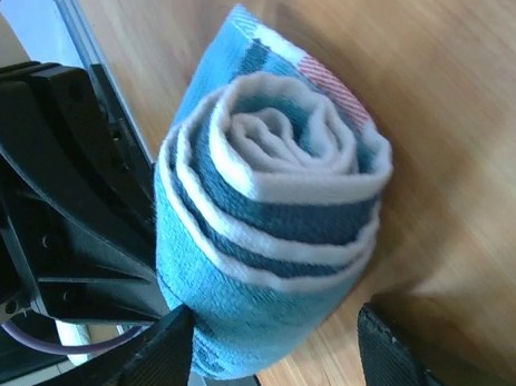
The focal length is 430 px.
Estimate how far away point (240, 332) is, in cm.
12.7
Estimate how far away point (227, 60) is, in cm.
13.1
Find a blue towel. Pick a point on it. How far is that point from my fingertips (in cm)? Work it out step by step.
Where the fingertips would meet: at (277, 317), depth ≈ 14.9 cm
Blue towel: at (274, 166), depth ≈ 10.0 cm
Forward = object depth − fingertip depth = 10.0 − 14.9 = -4.9 cm
Right of the fingertips ≈ 0.0 cm
Down from the fingertips ≈ -4.2 cm
Straight-line distance = √(forward² + right² + down²) = √((-4.9)² + 0.0² + (-4.2)²) = 6.5 cm
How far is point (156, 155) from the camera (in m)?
0.333
